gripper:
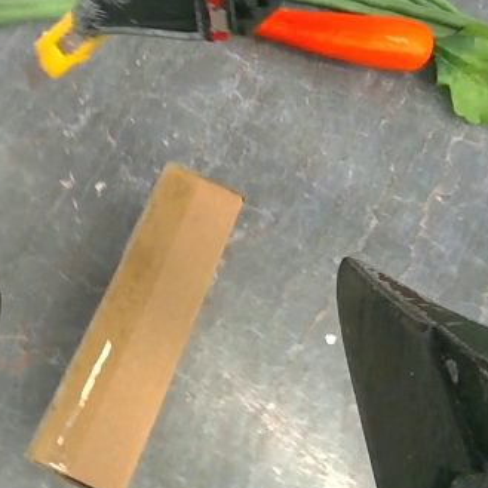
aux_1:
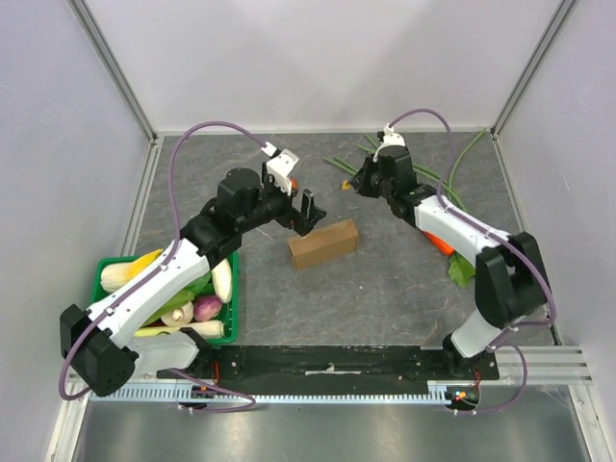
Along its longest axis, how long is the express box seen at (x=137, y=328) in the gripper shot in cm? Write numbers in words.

Eighteen centimetres.

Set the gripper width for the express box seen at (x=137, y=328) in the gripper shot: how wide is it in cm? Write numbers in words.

Five centimetres.

